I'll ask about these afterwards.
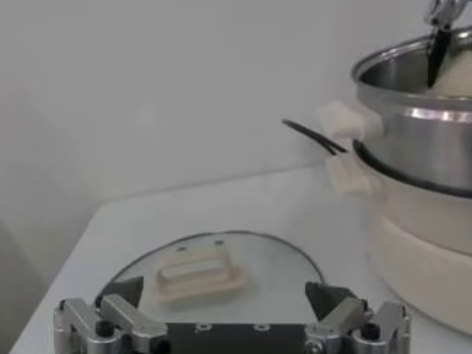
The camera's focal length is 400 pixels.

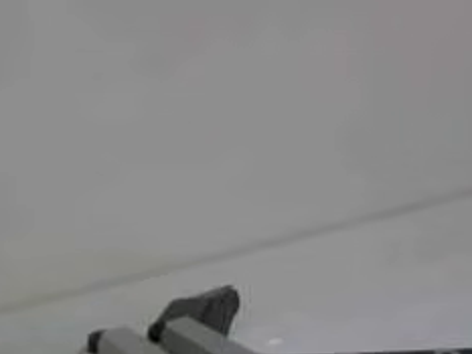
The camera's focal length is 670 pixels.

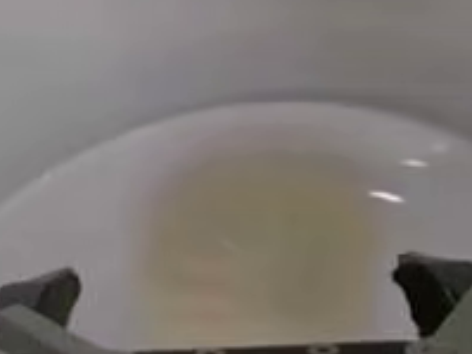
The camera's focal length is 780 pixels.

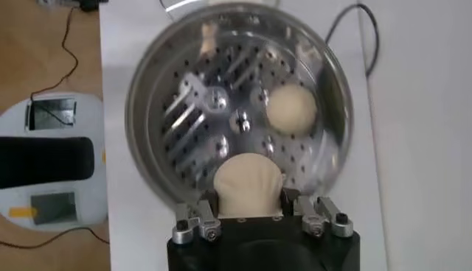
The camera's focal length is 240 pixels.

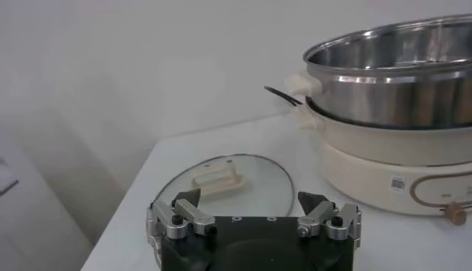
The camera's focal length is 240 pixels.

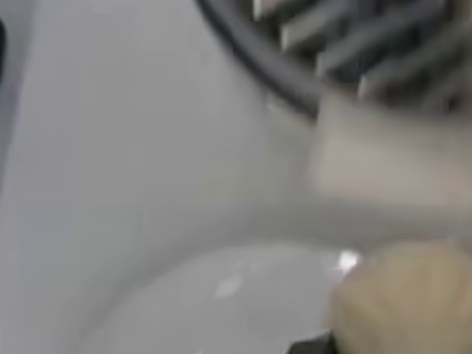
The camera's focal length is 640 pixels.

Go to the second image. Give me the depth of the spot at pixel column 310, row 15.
593 millimetres.
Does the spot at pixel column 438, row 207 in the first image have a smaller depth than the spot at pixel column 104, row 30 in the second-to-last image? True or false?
True.
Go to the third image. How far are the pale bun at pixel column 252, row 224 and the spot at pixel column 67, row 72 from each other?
86 millimetres.
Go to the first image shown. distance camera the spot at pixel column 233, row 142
708 millimetres.
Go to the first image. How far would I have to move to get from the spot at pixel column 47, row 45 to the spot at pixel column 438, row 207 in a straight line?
608 millimetres.
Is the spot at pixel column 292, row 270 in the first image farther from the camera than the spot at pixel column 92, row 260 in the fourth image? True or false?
False.
